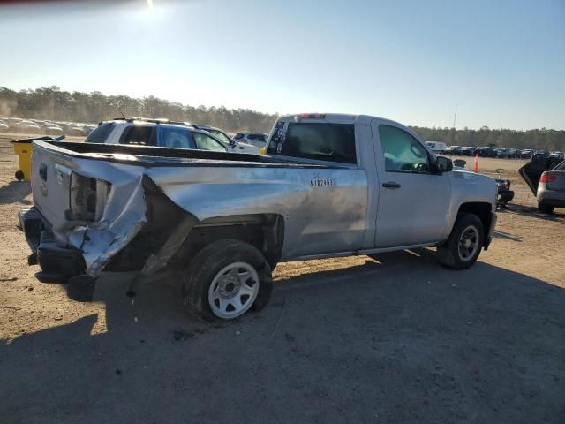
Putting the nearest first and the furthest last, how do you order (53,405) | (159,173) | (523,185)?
(53,405), (159,173), (523,185)

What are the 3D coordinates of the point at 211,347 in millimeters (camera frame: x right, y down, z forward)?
(-593, 1131, 3650)

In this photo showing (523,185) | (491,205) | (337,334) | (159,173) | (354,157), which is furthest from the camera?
(523,185)

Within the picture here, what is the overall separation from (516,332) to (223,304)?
115 inches

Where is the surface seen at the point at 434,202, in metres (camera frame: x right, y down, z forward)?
(2.03, -0.12, 5.82)

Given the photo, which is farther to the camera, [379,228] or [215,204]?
[379,228]

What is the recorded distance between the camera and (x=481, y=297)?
532 centimetres

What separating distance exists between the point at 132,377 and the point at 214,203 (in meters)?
1.48

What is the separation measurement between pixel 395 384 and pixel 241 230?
207 centimetres

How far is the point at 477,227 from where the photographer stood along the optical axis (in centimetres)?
644

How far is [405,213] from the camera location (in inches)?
217

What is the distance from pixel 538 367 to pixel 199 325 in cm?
296

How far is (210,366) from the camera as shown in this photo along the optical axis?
3365 millimetres

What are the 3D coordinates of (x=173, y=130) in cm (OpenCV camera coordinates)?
(-236, -177, 948)

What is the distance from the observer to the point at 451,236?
6.27 metres

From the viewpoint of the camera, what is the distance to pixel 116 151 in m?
5.78

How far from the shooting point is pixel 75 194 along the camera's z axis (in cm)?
366

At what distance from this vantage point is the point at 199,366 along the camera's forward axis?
3354mm

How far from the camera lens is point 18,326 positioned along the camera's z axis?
381 cm

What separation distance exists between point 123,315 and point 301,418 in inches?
85.3

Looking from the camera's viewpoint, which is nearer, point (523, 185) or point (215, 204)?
point (215, 204)

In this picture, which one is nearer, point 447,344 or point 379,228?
point 447,344

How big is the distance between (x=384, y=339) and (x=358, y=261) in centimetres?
262
